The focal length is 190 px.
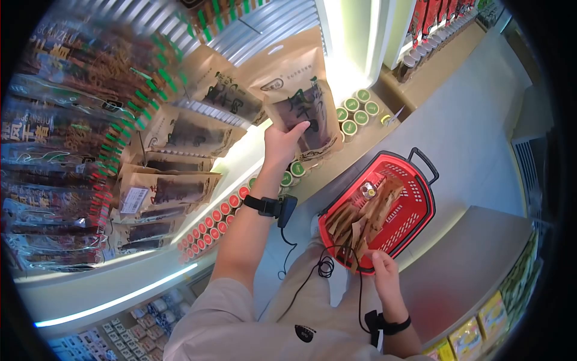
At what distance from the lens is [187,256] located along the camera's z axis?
82.4cm

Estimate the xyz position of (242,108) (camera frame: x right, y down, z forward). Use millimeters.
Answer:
(-94, -180, 461)

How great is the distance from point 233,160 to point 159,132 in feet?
1.396

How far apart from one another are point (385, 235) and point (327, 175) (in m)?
0.452

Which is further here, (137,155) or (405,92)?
(405,92)

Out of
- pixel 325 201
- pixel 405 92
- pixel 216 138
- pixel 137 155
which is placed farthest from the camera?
pixel 325 201

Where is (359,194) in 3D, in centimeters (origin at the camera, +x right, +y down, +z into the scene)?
(46.9, 10.4, 99.7)

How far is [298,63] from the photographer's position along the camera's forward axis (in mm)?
240

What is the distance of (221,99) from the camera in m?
0.379

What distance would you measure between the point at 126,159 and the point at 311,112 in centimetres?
44.7

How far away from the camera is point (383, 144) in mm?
997

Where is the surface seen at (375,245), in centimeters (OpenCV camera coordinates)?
(49.1, 34.5, 79.8)

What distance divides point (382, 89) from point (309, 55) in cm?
60.8

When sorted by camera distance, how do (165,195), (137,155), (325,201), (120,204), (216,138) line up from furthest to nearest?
(325,201), (216,138), (165,195), (137,155), (120,204)

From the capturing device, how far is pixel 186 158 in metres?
0.553

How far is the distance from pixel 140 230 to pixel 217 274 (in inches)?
17.65

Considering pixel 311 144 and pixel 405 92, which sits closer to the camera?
pixel 311 144

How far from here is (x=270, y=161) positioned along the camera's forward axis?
36.6 centimetres

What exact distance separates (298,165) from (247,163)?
0.238 m

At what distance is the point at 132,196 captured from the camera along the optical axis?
0.331 metres

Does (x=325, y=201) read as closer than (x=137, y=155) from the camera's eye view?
No

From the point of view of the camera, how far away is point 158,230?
634mm

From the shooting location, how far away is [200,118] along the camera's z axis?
16.85 inches
